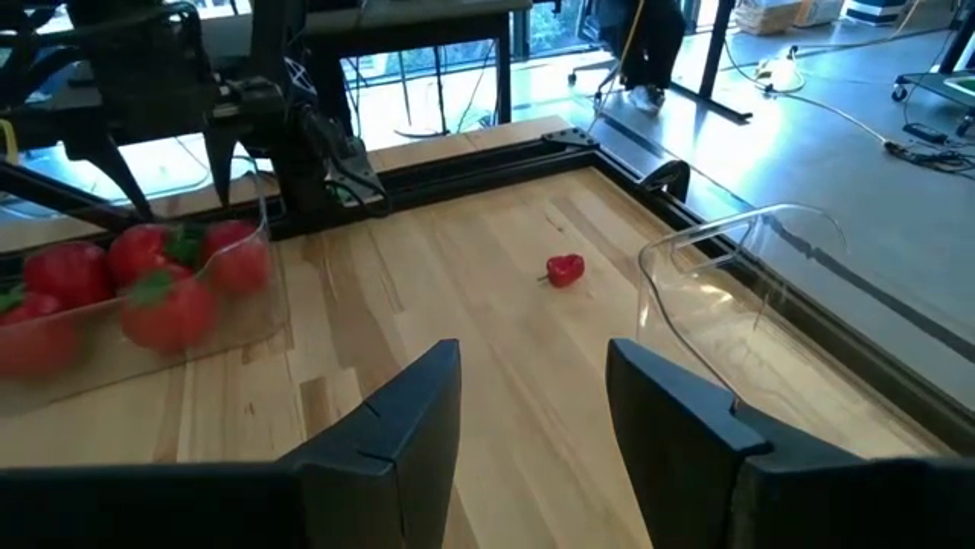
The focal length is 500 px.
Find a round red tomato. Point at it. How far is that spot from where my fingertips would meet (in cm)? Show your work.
Where the fingertips would meet: pixel (544, 360), depth: about 10.9 cm
Round red tomato: pixel (154, 246), depth: about 43.6 cm
Forward = object depth - fingertip depth = 43.6 - 10.9 = 32.7 cm
Right of the fingertips: about -31.5 cm
Down from the fingertips: about -4.6 cm
Distance = sqrt(forward^2 + right^2 + down^2) = sqrt(32.7^2 + (-31.5)^2 + (-4.6)^2) = 45.6 cm
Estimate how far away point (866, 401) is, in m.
0.365
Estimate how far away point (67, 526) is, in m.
0.035
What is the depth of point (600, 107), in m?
2.853
